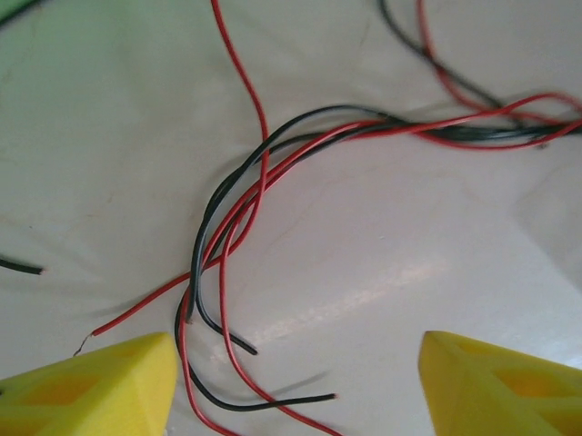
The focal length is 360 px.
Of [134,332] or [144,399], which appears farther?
[134,332]

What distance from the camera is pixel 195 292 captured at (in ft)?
0.64

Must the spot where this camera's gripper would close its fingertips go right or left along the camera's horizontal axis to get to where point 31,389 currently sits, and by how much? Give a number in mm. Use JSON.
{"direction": "left", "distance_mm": 49}

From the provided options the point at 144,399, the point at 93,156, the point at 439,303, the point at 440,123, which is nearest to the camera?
the point at 144,399

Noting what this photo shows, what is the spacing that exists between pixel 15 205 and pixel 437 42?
0.24m

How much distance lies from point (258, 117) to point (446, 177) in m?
0.12

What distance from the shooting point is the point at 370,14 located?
0.639ft

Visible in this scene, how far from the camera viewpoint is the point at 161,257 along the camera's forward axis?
19.4 centimetres

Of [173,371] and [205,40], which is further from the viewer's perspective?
[205,40]

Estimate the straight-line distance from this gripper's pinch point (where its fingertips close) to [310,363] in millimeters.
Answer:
142

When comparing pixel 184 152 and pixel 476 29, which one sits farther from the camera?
pixel 476 29

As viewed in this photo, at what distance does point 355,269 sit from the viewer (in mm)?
218

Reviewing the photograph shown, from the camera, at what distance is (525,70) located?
0.22 m

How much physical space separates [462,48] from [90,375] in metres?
0.24

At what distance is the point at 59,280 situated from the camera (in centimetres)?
18.6

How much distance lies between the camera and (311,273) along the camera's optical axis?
21.3 cm

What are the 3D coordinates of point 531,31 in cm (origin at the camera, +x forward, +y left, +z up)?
(21.5, -14.5, 11.3)

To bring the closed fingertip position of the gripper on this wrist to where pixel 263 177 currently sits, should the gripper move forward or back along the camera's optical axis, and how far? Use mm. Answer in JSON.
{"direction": "forward", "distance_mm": 97}

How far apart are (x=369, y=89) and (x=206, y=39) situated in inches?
3.60

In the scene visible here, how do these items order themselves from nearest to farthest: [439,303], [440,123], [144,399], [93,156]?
[144,399]
[93,156]
[440,123]
[439,303]

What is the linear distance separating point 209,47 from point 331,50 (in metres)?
0.07

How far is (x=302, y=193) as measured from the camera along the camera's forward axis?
0.20 m

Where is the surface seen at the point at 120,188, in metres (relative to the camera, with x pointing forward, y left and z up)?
(0.185, 0.089, 0.015)

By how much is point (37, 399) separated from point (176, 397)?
0.545 feet

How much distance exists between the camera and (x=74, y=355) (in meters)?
0.19

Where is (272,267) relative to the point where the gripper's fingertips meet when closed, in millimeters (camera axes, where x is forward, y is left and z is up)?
(114, 13, 6)

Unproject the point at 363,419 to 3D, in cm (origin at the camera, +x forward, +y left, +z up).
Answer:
(23.7, -4.8, -13.5)
